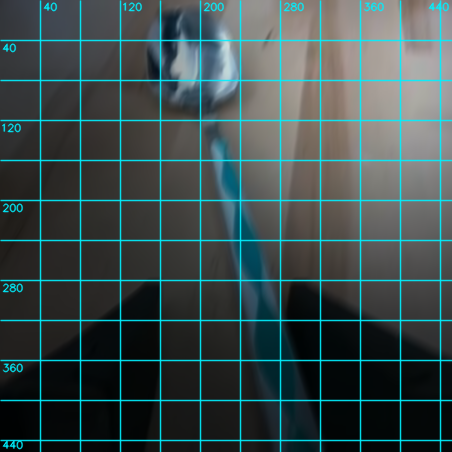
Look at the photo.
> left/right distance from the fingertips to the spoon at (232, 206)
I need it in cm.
Right by 0.3 centimetres.
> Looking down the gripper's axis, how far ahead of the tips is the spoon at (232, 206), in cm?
2.4 centimetres.
